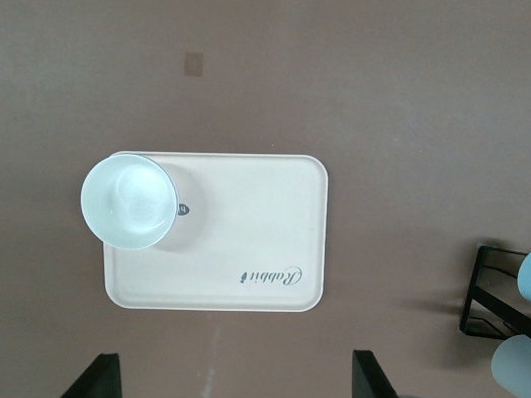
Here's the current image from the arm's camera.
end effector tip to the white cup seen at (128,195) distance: 40.6 centimetres
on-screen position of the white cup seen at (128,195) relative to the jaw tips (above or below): above
